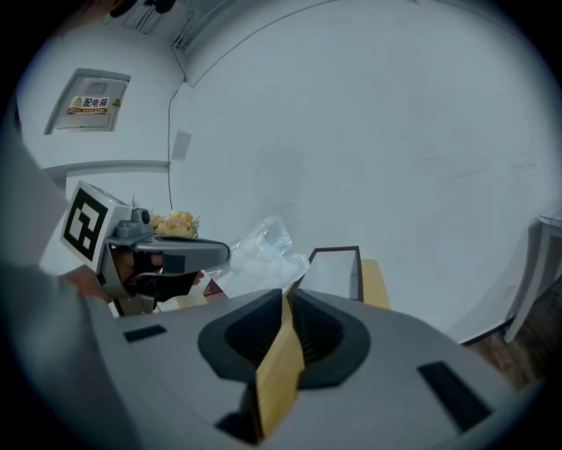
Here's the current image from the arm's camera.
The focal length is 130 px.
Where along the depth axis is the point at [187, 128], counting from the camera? Roughly 28.5 in from the viewpoint.
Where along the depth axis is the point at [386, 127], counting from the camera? Roughly 11.5 in from the viewpoint.
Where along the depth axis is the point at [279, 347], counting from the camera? Roughly 7.6 in from the viewpoint.
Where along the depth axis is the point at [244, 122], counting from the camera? Roughly 20.3 in from the viewpoint.
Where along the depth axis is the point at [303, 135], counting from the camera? Roughly 16.5 in from the viewpoint.
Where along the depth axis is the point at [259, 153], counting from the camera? Roughly 20.0 in from the viewpoint.
